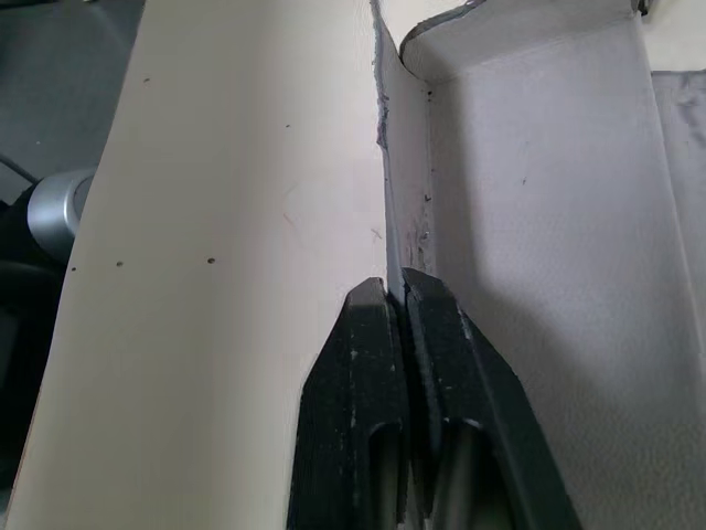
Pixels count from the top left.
The picture puts the surface at [306, 18] at a depth of 0.200 m.
The surface at [291, 241] and the surface at [213, 247] are 0.030 m apart.
The surface at [293, 179] appears at a camera distance of 0.163 m.
When the surface at [291, 241] and the surface at [118, 123] are compared by camera distance, the farther is the surface at [118, 123].
The actual distance between the surface at [218, 363] and the surface at [474, 44] is close to 0.124 m.
The range from the camera to the surface at [213, 247] is 0.159 m.
